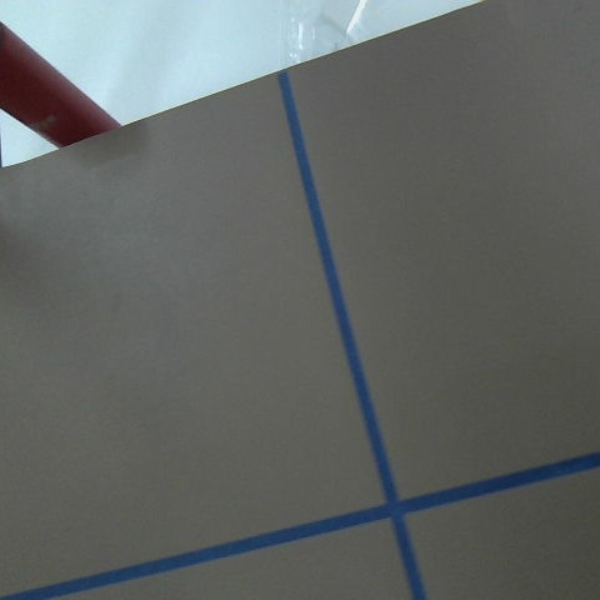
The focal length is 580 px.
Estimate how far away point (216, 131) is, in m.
0.526
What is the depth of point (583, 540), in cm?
39.0
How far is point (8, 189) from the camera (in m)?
0.555
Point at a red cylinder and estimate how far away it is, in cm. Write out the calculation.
Position in the image: (19, 80)
Endpoints: (8, 113), (50, 65)
Span in pixels = sqrt((50 - 8)**2 + (113 - 65)**2) = 64 px
Real span ~ 5.8 cm
Depth = focal length * real span / span in pixels = 580 * 5.8 / 64 = 52.6 cm
